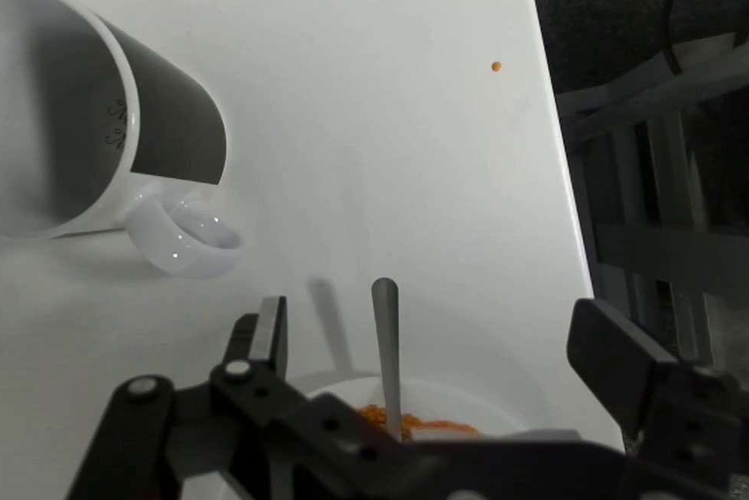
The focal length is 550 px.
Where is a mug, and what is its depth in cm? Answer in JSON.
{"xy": [65, 132], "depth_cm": 26.9}
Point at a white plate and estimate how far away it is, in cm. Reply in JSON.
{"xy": [434, 401], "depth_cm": 27.9}
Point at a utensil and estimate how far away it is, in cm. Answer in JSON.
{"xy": [383, 286], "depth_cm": 27.6}
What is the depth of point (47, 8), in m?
0.196
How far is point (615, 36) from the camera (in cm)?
105.8
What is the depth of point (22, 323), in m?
0.309
